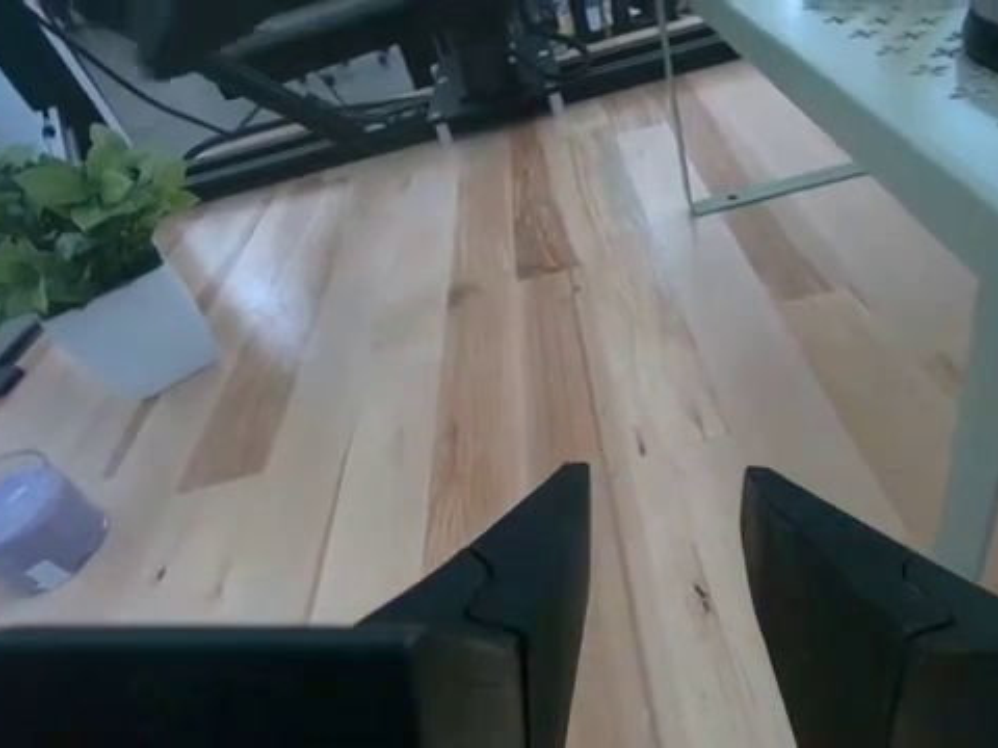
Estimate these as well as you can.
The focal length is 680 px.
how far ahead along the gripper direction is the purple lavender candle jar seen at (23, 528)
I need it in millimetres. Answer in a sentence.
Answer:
The approach depth from the fingertips to the purple lavender candle jar seen at (23, 528) is about 148 millimetres.
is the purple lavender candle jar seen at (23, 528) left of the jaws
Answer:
yep
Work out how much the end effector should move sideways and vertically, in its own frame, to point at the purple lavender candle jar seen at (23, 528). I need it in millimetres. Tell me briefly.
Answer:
Shift 257 millimetres to the left and 104 millimetres down.
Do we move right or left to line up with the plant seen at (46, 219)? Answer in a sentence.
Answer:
To bring the tool in line with the plant seen at (46, 219), nudge it left.
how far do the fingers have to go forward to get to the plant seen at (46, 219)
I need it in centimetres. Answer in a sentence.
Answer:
Projected onto the approach axis, the distance from the fingertips to the plant seen at (46, 219) comes to 23.0 centimetres.
